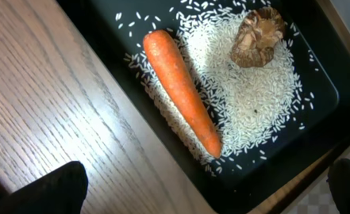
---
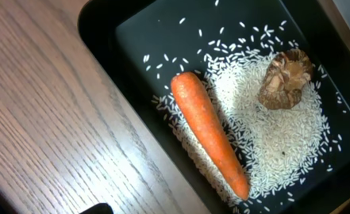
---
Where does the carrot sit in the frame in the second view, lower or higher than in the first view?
lower

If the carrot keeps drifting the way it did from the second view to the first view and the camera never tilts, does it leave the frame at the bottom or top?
top

